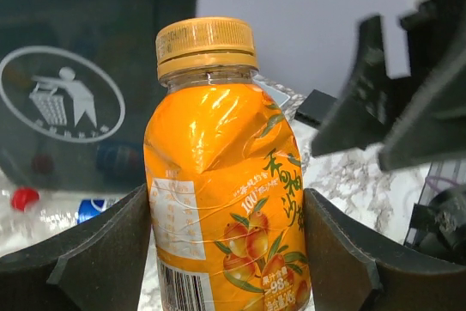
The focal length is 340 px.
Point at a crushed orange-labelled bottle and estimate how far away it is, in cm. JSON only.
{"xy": [224, 162], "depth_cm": 11.3}
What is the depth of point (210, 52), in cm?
12.0
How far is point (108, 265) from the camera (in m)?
0.097
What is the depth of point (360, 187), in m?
0.596
